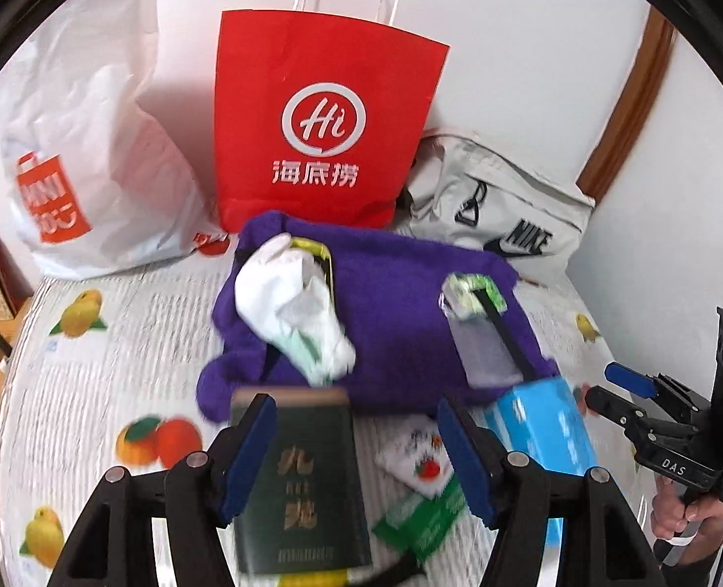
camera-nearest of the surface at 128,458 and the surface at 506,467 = surface at 506,467
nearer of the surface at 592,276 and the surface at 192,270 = surface at 192,270
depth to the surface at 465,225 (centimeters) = 38.0
